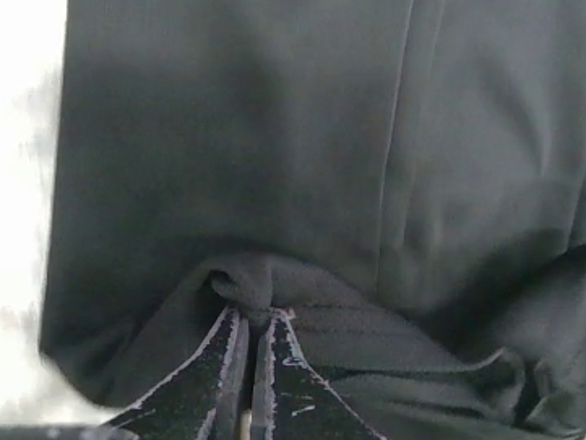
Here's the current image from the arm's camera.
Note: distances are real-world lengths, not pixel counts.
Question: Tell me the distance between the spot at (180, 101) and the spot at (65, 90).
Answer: Just about 30 millimetres.

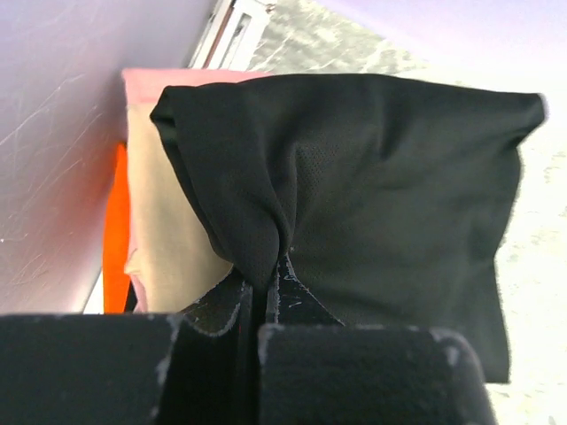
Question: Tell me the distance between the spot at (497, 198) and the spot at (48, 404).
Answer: Just about 251 millimetres.

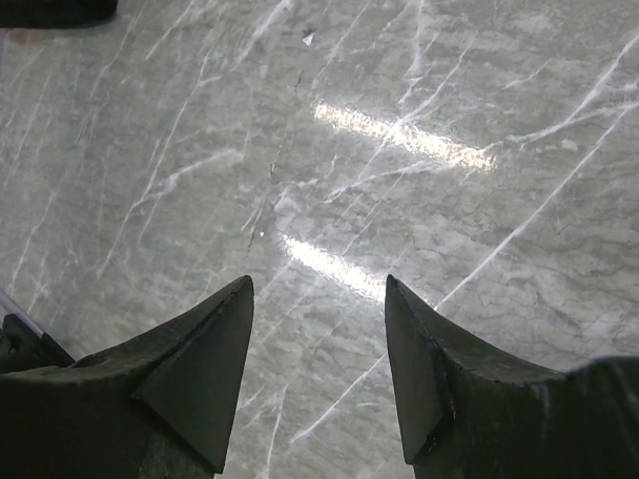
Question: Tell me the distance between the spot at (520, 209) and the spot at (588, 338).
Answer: Just about 83 millimetres.

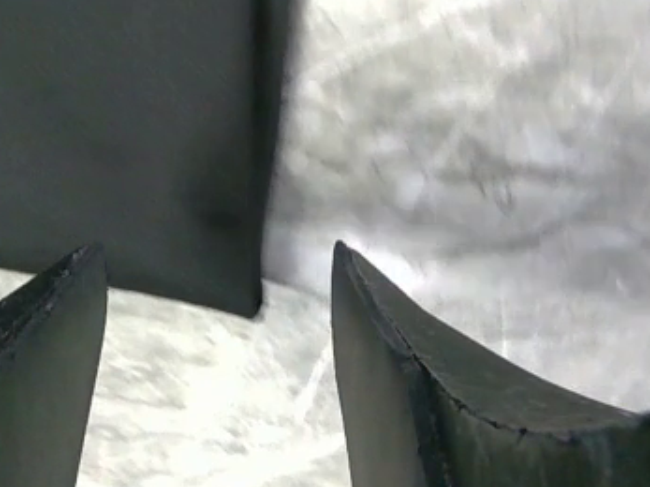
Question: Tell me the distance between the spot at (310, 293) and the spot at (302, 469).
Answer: Just about 60 millimetres.

